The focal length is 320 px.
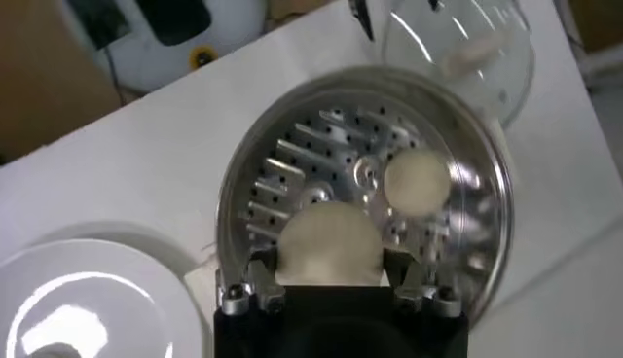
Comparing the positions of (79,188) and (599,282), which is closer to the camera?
(79,188)

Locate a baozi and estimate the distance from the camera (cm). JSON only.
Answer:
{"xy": [330, 238], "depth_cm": 22.6}

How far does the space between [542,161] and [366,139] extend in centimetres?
42.3

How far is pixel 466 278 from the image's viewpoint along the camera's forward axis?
0.345 m

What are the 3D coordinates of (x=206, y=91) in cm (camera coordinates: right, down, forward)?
(-16.0, -13.1, 47.0)

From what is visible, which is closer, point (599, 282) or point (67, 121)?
point (599, 282)

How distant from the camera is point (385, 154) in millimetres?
374

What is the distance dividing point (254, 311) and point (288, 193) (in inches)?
8.37

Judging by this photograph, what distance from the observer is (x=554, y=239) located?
0.601 meters

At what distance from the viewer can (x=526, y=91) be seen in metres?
0.568

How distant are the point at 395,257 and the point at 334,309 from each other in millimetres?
81

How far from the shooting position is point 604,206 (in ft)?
2.034

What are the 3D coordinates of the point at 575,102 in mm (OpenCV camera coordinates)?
(490, -146, 594)

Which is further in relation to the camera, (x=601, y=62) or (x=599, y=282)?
(x=601, y=62)

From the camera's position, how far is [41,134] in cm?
108.2

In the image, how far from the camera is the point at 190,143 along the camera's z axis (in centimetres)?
46.7

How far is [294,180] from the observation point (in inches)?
13.89

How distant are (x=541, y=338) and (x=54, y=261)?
2.628 ft
